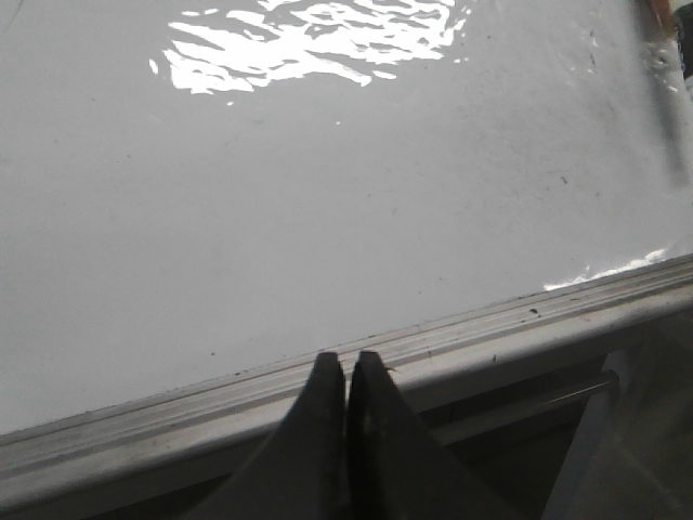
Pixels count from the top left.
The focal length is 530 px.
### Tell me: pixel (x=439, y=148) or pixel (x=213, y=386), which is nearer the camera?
pixel (x=213, y=386)

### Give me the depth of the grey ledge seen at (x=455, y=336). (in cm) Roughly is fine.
18

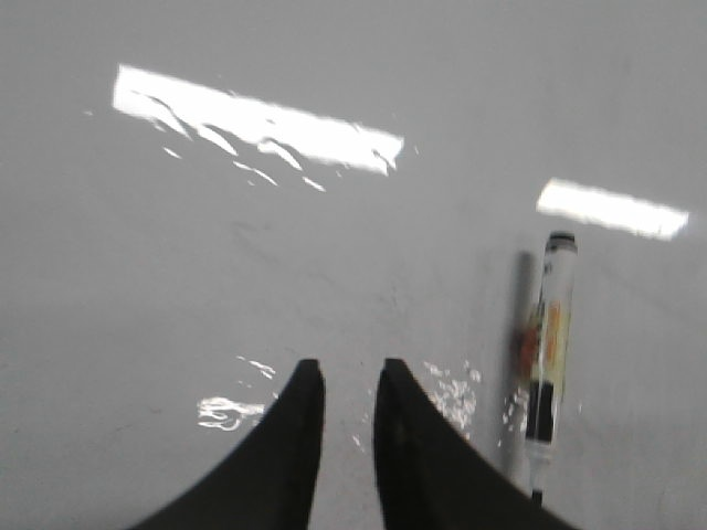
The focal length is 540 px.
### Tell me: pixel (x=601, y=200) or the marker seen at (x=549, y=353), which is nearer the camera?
marker seen at (x=549, y=353)

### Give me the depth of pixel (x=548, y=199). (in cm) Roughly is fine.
32

